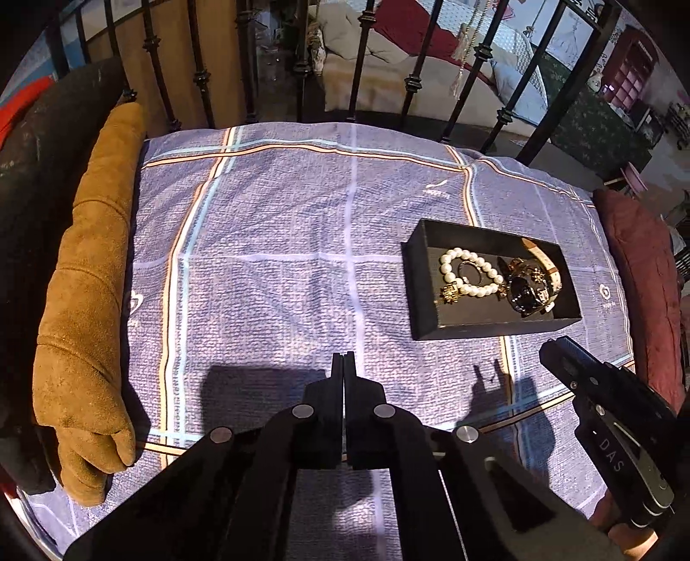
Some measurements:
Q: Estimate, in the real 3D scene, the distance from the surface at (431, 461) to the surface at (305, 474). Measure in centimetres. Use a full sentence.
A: The vector from the surface at (431, 461) to the surface at (305, 474) has a length of 13.9 cm.
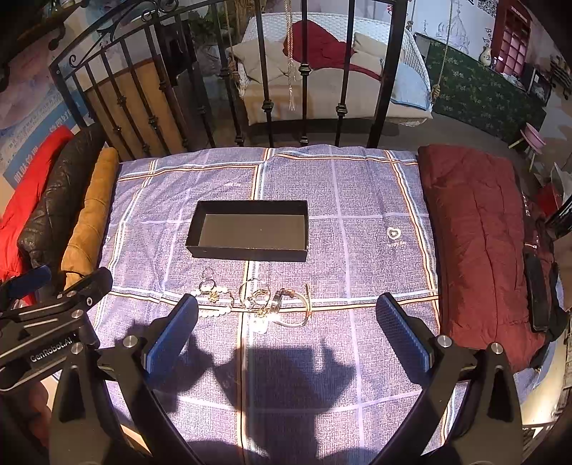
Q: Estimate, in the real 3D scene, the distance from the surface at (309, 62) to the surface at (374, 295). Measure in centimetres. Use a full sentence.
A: The vector from the surface at (309, 62) to the surface at (374, 295) has a length of 139.3 cm.
